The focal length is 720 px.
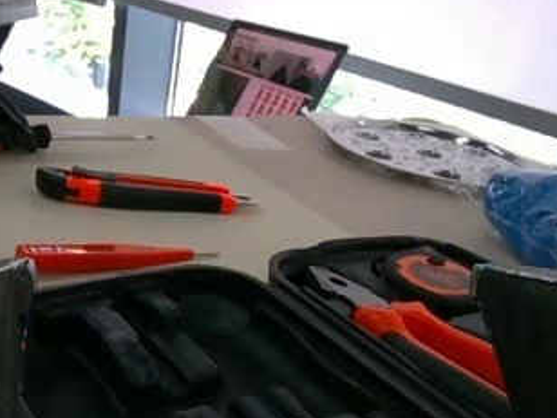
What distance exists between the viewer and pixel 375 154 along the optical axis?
2.355ft

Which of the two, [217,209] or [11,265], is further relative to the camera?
[217,209]

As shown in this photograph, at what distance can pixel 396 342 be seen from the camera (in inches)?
12.25

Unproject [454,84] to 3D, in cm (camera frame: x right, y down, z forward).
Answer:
(24.6, -17.5, 104.7)

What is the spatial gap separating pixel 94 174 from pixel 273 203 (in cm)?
14.4

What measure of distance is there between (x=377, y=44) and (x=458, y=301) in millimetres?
823

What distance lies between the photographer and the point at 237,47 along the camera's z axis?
3.908 feet

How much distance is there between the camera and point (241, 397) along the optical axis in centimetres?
26.3

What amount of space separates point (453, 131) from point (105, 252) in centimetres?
54.6

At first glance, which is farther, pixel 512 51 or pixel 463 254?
pixel 512 51

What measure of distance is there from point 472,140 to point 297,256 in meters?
0.471

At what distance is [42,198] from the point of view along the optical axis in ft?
1.536

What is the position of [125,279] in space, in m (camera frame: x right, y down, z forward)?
(-0.069, 0.032, 0.318)

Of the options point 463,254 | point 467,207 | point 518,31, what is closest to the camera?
point 463,254

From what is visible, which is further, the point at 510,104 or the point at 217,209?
the point at 510,104

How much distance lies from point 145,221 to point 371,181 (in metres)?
0.257

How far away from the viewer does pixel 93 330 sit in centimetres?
28.4

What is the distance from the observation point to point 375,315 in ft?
1.071

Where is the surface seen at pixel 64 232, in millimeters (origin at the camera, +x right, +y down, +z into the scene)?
(-130, 14, 426)

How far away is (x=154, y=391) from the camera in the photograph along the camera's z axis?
0.859ft

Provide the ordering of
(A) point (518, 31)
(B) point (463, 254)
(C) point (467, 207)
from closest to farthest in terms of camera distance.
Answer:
(B) point (463, 254), (C) point (467, 207), (A) point (518, 31)

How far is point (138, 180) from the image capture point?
0.491 m

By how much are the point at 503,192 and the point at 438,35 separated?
56.4 centimetres
